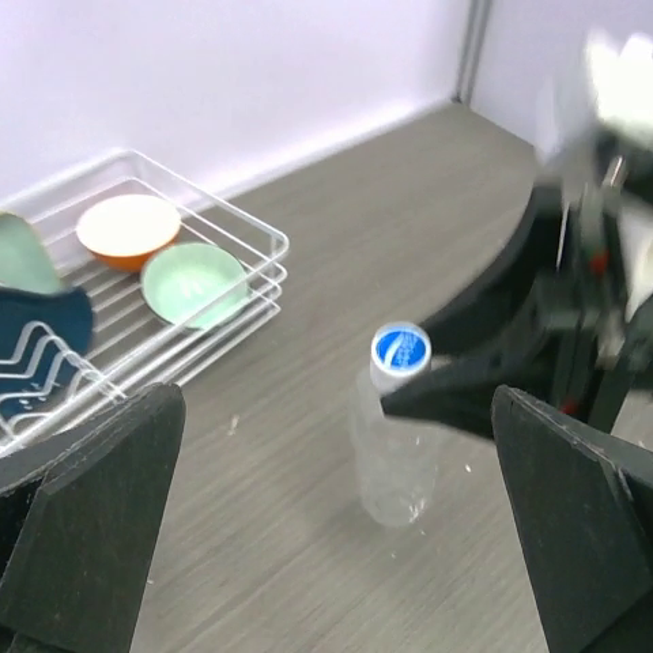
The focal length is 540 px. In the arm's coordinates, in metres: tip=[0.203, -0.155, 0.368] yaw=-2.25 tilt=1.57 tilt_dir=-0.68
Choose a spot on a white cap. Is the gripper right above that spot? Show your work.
White cap: pixel (400, 353)
Where the gripper would land: (336, 640)
Offset right in the picture ≈ 0.030 m
Offset up in the picture ≈ 0.074 m
Picture right, in the arm's axes = (cos(yaw), sin(yaw)) = (cos(-2.25), sin(-2.25)) = (-0.628, -0.778)
Picture up, in the arm's axes = (-sin(yaw), cos(yaw)) = (0.778, -0.628)
Move = offset right × picture right + offset up × picture up = 0.030 × (-0.628, -0.778) + 0.074 × (0.778, -0.628) = (0.039, -0.070) m
New position = tip + move = (0.203, -0.155) + (0.039, -0.070) = (0.242, -0.225) m
Distance to move = √(0.039² + (-0.070)²) = 0.080 m
Lined up (within 0.02 m)? 0.080 ≥ 0.02, so no
